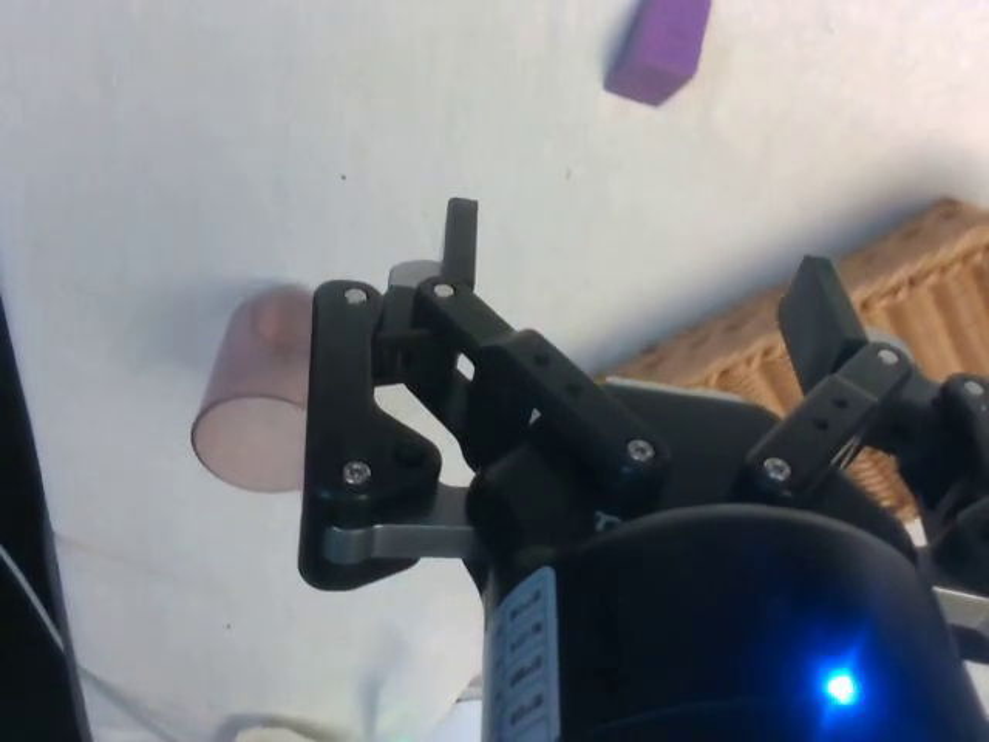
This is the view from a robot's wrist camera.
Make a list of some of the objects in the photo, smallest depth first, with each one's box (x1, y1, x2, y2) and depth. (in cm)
purple block: [606, 0, 711, 105], 41.2 cm
pink transparent cup: [192, 286, 312, 493], 45.4 cm
brown wicker basket: [610, 199, 989, 519], 46.9 cm

